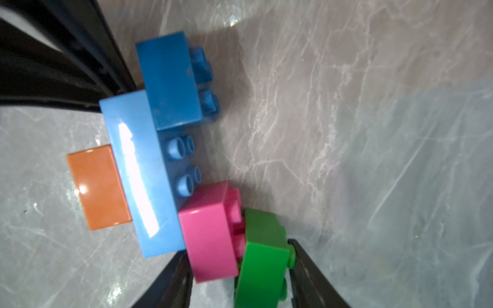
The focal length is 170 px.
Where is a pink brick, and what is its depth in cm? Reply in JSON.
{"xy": [211, 219], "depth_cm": 7.2}
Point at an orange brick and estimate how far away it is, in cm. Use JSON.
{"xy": [98, 207], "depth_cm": 7.1}
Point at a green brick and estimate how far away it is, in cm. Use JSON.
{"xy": [269, 253], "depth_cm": 7.3}
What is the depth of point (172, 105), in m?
0.07
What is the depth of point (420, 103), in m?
0.10
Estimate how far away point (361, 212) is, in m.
0.10
